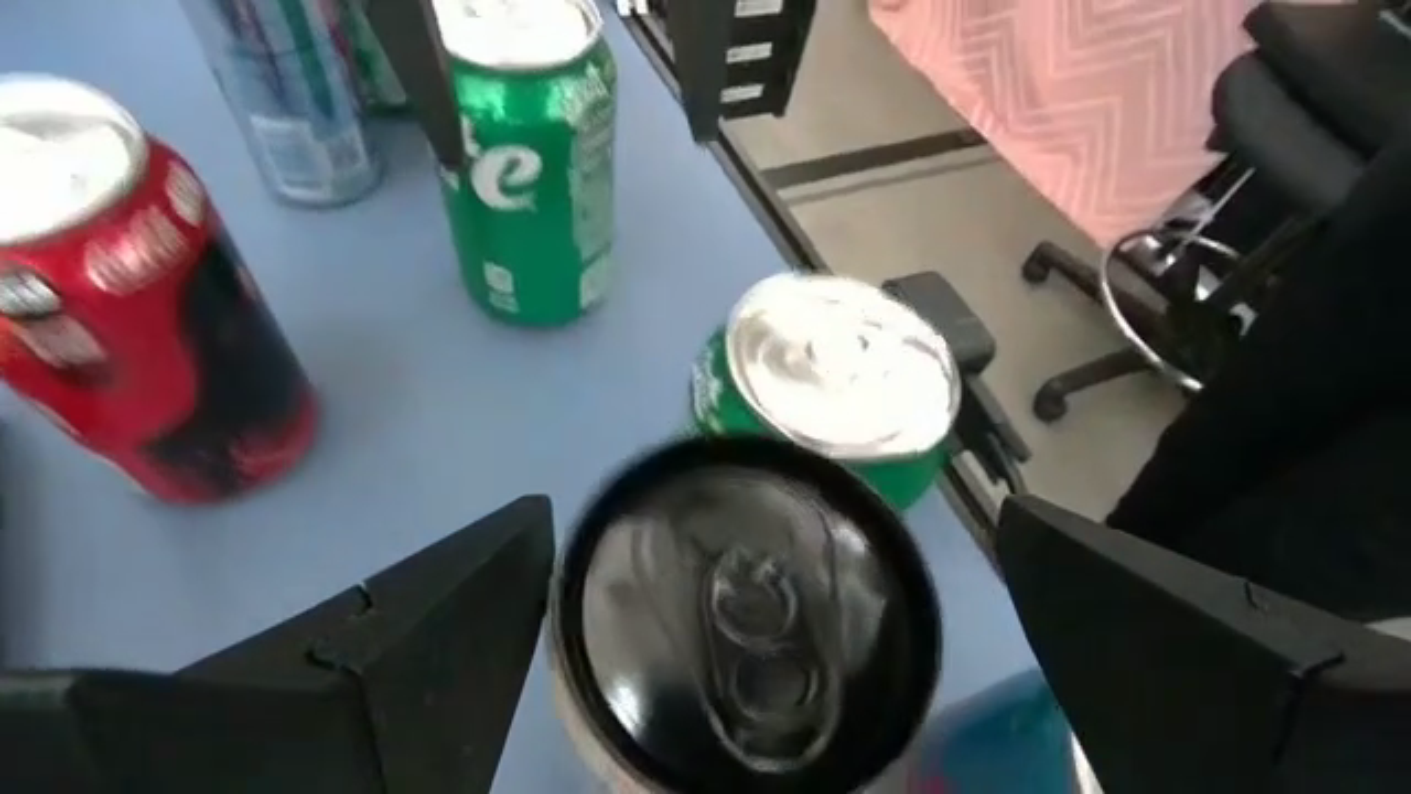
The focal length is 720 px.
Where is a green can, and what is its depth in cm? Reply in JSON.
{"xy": [838, 398], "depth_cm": 17.5}
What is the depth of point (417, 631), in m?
0.067
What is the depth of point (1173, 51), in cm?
131.6
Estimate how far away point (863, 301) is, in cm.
18.7
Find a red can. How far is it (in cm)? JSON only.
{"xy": [133, 309], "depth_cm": 17.6}
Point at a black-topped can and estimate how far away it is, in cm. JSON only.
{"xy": [746, 623], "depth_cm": 10.3}
